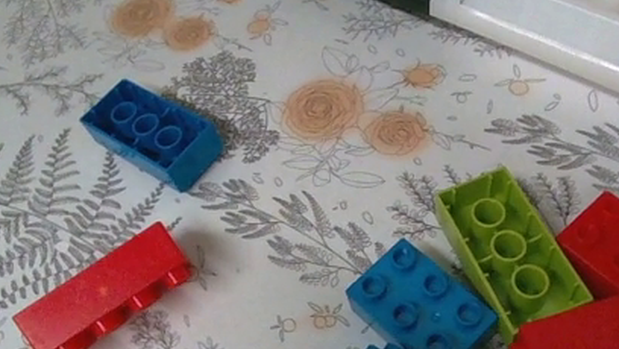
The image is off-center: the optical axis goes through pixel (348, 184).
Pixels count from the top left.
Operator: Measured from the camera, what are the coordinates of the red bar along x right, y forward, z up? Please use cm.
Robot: (-9.4, 22.5, -4.0)
